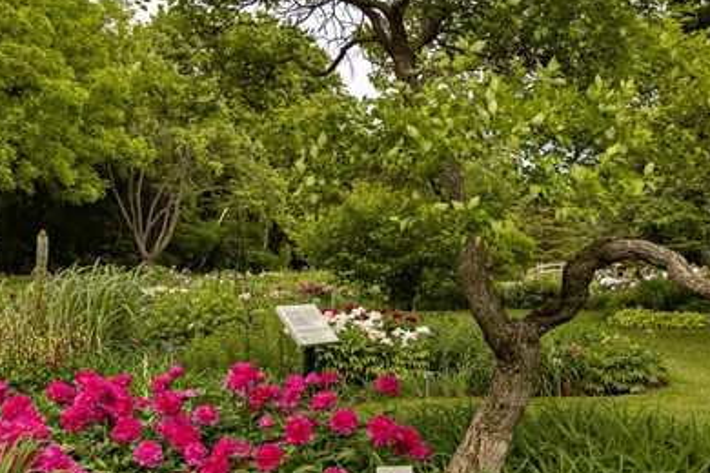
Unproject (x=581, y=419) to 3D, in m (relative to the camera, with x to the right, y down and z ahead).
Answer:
(1.36, 1.10, 3.94)

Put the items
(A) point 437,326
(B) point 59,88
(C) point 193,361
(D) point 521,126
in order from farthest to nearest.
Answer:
(B) point 59,88, (A) point 437,326, (C) point 193,361, (D) point 521,126

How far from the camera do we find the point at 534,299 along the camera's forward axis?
1660 centimetres

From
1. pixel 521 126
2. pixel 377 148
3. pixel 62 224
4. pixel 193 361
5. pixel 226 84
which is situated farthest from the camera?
pixel 62 224

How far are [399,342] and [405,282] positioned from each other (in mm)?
5587

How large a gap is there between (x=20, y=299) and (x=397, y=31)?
4474 millimetres

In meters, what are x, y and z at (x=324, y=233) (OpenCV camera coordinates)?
(-0.51, -0.04, 11.98)

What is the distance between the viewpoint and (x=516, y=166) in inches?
103

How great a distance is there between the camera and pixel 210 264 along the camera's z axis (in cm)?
3056

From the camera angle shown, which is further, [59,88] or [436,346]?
[59,88]

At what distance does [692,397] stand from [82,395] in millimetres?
5455

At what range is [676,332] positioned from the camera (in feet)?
37.0

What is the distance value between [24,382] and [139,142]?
56.9 ft

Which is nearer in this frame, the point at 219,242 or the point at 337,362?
the point at 337,362

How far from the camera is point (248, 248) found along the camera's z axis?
30.8m

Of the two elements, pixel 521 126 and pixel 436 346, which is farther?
pixel 436 346

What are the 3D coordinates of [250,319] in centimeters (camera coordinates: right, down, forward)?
(-123, 99, 821)

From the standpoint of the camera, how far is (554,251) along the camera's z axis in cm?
2913

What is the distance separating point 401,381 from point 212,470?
361 centimetres

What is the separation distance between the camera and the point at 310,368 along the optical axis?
476 cm

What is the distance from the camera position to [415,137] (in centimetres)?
260

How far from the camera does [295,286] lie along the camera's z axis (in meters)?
11.5

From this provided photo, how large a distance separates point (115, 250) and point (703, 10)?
22969mm
